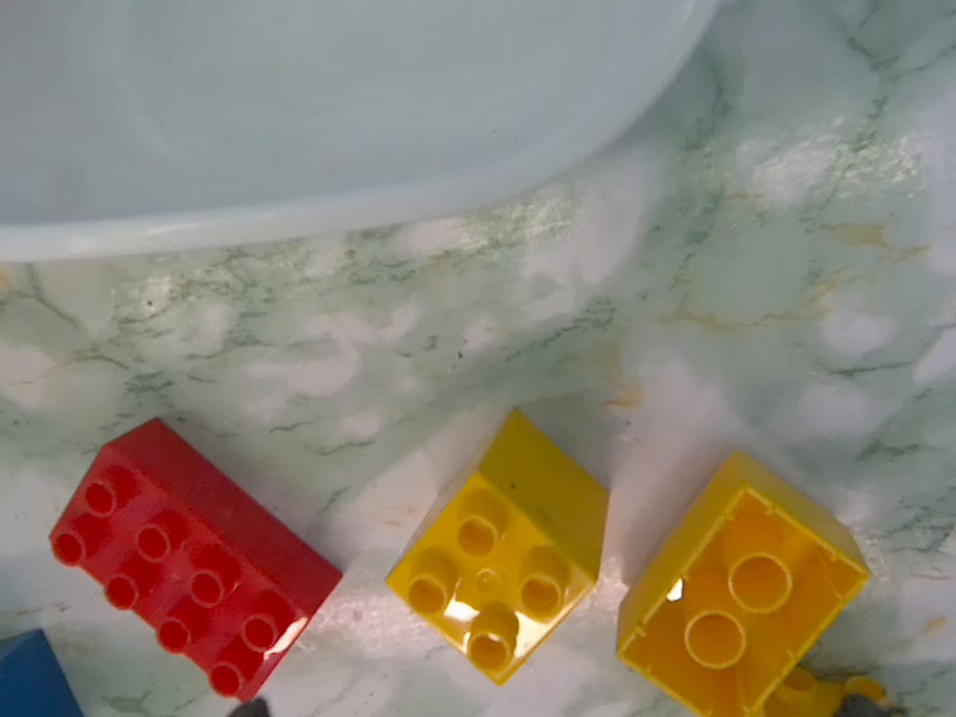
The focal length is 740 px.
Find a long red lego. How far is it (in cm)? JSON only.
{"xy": [193, 559], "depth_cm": 18.0}
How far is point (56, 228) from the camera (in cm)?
11.4
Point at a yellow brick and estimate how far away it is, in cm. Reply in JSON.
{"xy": [501, 563], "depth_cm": 14.5}
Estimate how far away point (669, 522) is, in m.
0.180
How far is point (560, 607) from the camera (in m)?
0.142
